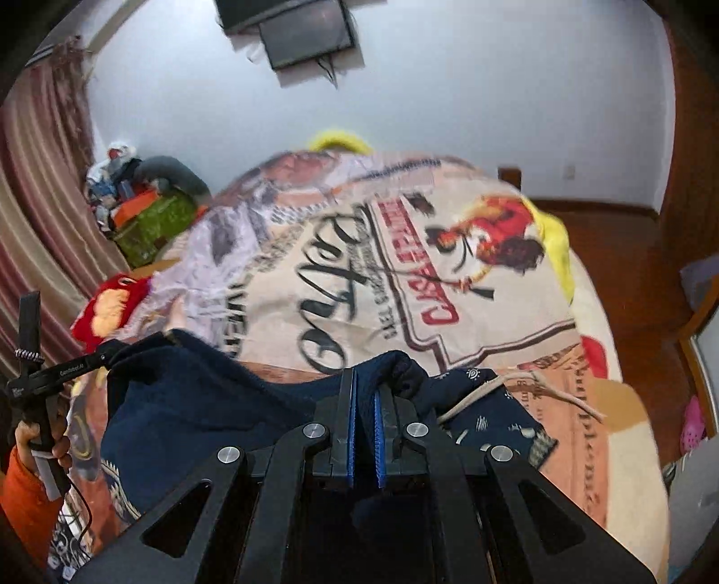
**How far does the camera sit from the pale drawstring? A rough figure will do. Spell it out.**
one hundred seventy-two millimetres

